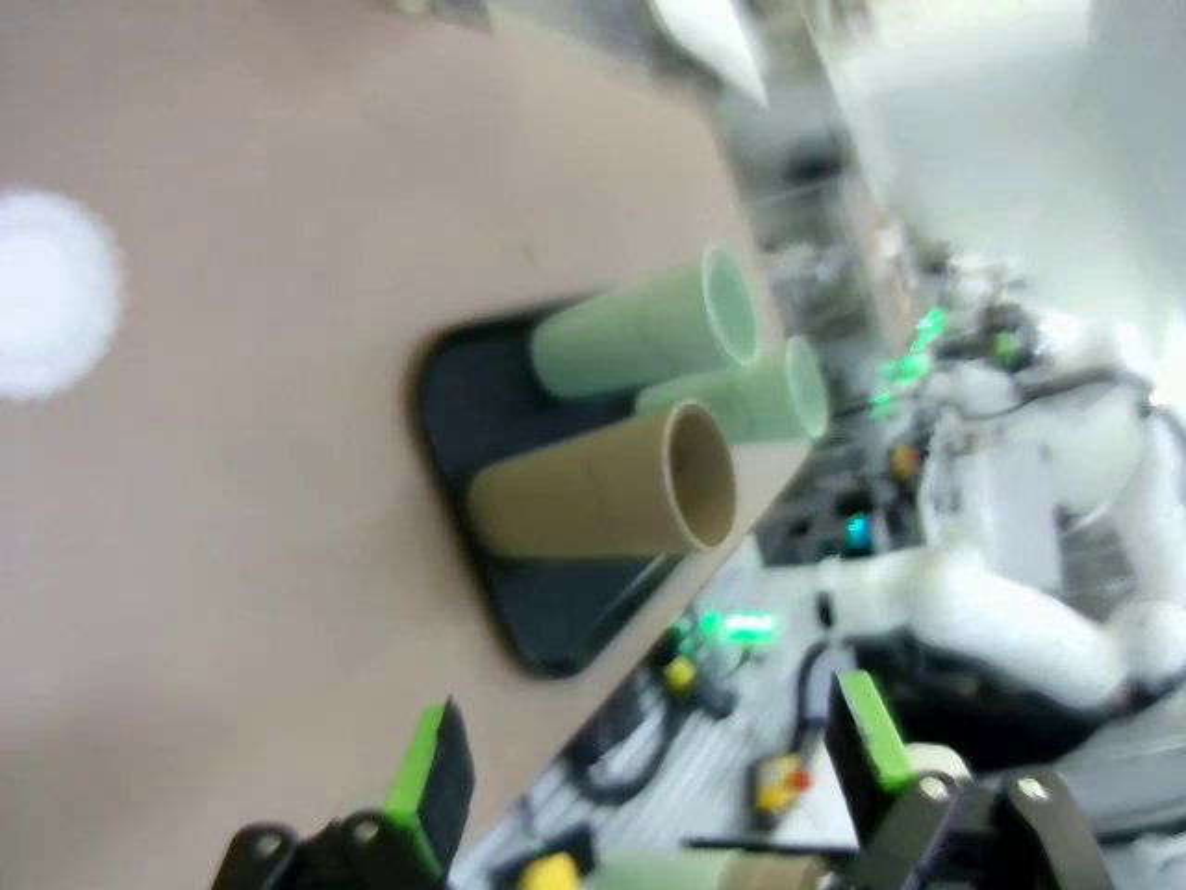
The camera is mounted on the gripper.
- Sanity check: how long is the brown cup @ (643,486) really? (in centimeters) Answer in a sentence.
- The true length of the brown cup @ (643,486), not its pixel size, is 16.5 cm.
- Judging by the image, how wide do you think the green cup @ (677,323) is? (in centimeters) Answer in a sentence.
- For the green cup @ (677,323), the width is 7.0 cm.
- Sanity check: how long is the green cup @ (677,323) really? (in centimeters) Answer in a sentence.
- The overall length of the green cup @ (677,323) works out to 17.2 cm.
- The brown cup @ (643,486): how wide? (in centimeters) Answer in a sentence.
- The true width of the brown cup @ (643,486) is 7.2 cm.
